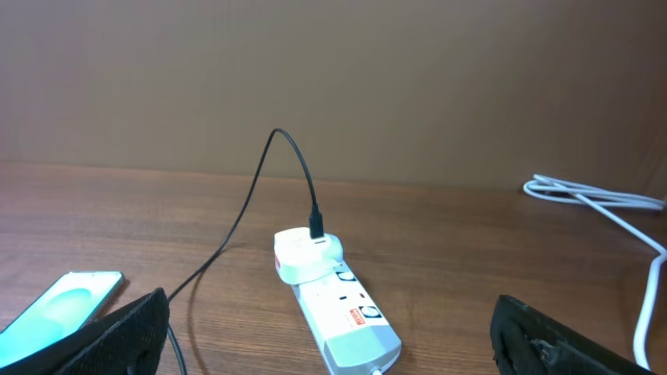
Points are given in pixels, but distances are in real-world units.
line length the point at column 344, row 74 to the point at column 107, row 88: 43.0 centimetres
Euclidean distance the point at column 23, row 52 to the point at column 473, row 103: 79.2 centimetres
straight-line distance the point at column 316, row 194 to the point at column 520, row 22: 41.9 centimetres
the point at column 473, row 103 camera distance: 57.1 centimetres
